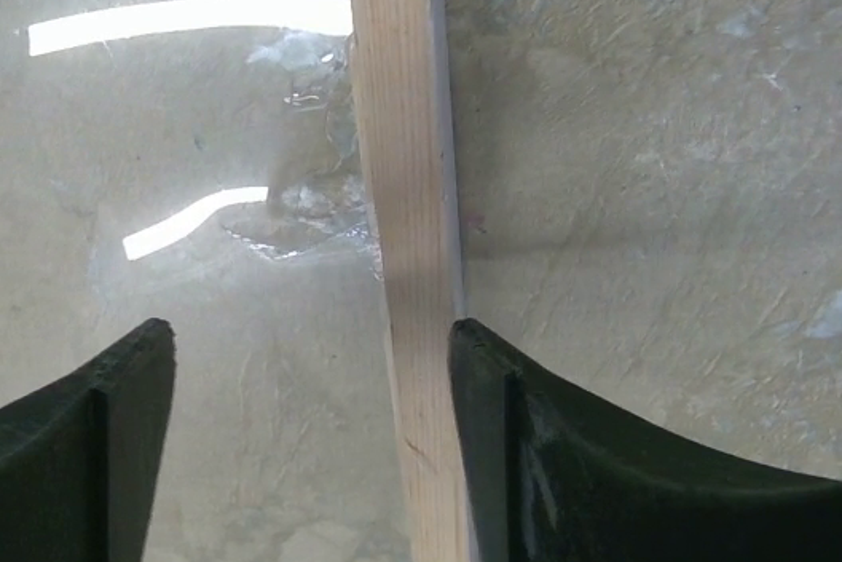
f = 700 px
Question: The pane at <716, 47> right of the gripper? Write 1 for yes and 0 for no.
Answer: 1

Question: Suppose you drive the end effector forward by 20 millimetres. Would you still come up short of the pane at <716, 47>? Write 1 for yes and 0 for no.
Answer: 1

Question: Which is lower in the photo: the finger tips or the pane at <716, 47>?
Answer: the finger tips

